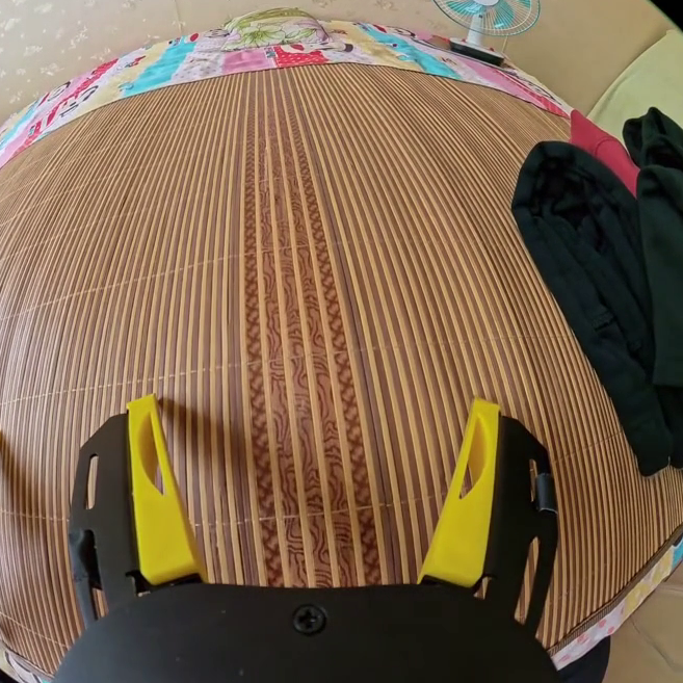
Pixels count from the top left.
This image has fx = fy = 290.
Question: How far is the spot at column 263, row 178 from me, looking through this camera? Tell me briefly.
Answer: Estimated at 21.6 cm.

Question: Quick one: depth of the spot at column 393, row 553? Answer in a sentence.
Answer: It's roughly 10.9 cm from the lens.

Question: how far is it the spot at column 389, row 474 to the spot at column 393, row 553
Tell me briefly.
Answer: approx 3.8 cm

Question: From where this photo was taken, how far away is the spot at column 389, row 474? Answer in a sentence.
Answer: I'd say 12.6 cm.

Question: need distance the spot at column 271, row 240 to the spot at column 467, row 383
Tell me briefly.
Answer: approx 14.7 cm

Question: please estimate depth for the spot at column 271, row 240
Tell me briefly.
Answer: Roughly 18.4 cm.

